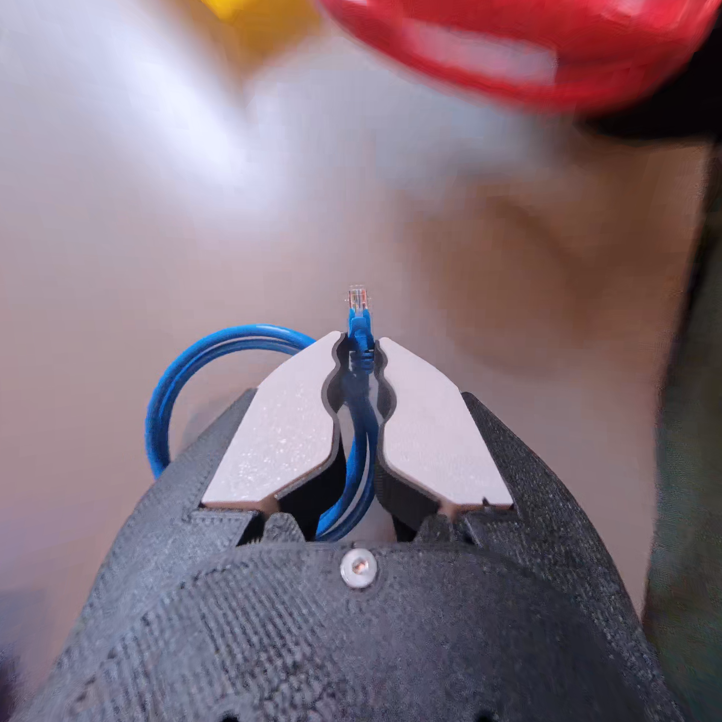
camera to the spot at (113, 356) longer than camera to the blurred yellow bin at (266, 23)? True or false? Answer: false
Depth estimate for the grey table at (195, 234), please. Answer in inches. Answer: 8.1 in
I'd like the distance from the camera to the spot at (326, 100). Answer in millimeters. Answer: 226 mm
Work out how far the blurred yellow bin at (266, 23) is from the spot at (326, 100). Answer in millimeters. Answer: 82 mm
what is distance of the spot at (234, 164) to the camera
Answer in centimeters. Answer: 21.4 cm
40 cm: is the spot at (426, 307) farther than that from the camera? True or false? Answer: false
